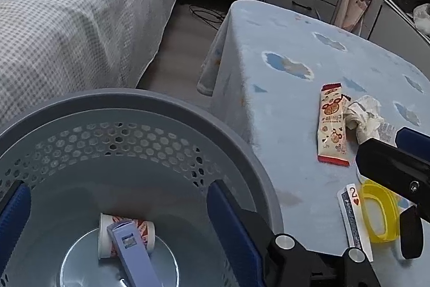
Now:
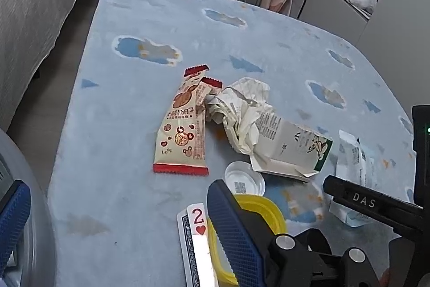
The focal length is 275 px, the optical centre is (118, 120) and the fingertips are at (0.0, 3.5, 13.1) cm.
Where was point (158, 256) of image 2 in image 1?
[332, 221]
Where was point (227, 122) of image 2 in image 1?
[362, 127]
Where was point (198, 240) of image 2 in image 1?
[356, 208]
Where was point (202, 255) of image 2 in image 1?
[359, 219]
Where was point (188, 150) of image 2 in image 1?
[338, 146]
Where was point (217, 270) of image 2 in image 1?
[370, 230]
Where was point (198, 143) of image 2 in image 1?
[343, 142]
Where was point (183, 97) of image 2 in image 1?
[331, 107]
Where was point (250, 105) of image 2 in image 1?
[369, 116]
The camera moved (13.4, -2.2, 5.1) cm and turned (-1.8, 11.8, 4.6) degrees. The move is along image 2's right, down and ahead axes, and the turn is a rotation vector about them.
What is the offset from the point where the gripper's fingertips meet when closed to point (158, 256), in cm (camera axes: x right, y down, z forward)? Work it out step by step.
In image 1: (332, 221)
Lens distortion: too large to triangulate
Depth ≈ 17.4 cm
Right of the camera ≈ 2.8 cm
Down from the camera ≈ 9.5 cm
From the fingertips = (right, down, depth) − fingertips = (2.8, 9.5, 17.4) − (0.0, 3.5, 13.1) = (2.8, 6.0, 4.3) cm
Between the fingers? no
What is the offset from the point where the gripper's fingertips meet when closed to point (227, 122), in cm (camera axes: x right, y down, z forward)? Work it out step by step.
In image 1: (362, 127)
Lens distortion: too large to triangulate
Depth ≈ 22.5 cm
Right of the camera ≈ 9.5 cm
Down from the camera ≈ 0.2 cm
From the fingertips = (right, down, depth) − fingertips = (9.5, 0.2, 22.5) − (0.0, 3.5, 13.1) = (9.5, -3.3, 9.4) cm
Between the fingers? no
